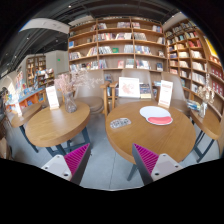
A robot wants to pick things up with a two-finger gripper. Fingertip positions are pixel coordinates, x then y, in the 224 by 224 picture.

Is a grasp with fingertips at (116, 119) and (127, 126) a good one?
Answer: Yes

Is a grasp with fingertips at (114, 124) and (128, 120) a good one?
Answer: No

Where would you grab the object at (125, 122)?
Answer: [[112, 120], [117, 129]]

